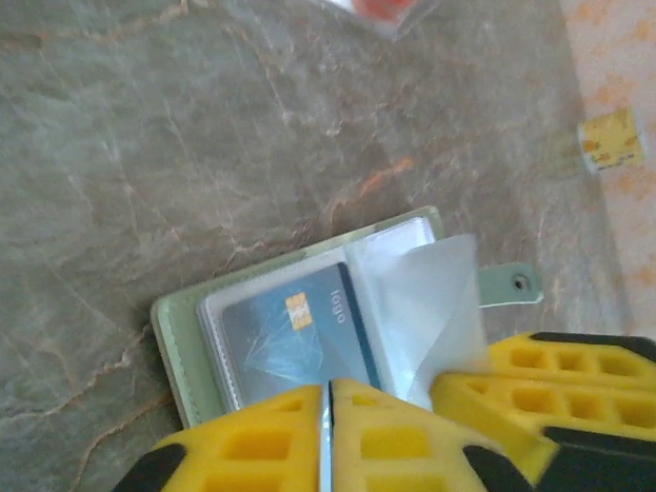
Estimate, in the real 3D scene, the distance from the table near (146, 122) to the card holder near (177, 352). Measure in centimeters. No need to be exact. 7 centimetres
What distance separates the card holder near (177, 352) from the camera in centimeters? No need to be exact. 11 centimetres
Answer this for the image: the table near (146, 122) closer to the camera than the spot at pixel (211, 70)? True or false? true
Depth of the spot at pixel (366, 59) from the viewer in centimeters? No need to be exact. 22 centimetres
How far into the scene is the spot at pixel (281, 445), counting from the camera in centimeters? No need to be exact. 7 centimetres
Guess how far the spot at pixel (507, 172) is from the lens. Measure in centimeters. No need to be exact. 34 centimetres
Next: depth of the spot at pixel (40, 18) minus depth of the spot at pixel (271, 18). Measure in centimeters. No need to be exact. -6 centimetres
